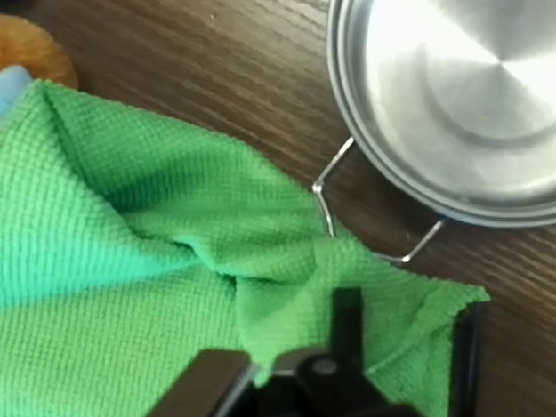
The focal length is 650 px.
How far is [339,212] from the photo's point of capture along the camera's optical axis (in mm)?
210

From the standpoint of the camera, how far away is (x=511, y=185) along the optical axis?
193 mm

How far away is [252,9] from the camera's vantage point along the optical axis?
0.218m

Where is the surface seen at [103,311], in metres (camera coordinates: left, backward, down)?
(0.050, -0.200, 0.031)

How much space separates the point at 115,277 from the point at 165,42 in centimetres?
8.0

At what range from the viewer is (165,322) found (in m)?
0.198

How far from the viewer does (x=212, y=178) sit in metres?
0.198

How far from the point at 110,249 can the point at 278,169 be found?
53mm

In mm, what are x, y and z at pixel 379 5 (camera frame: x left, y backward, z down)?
(-31, -197, -60)

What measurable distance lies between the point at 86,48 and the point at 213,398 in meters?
0.156

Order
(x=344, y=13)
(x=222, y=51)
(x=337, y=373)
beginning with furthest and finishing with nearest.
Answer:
(x=222, y=51) > (x=344, y=13) > (x=337, y=373)

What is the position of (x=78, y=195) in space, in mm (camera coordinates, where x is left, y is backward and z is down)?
(49, -173, -3)

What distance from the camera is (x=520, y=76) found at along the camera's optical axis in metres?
0.195

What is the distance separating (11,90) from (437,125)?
0.120 metres

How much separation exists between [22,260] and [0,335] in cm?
2.9

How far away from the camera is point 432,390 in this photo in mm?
189

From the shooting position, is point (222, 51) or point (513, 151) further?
point (222, 51)

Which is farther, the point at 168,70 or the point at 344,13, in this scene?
the point at 168,70

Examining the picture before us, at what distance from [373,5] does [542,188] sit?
0.075 metres

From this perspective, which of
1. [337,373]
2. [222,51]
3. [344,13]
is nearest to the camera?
[337,373]

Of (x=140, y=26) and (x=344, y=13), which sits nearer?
(x=344, y=13)

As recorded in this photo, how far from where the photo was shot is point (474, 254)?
0.200m

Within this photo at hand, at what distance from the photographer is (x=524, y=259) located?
19.6cm
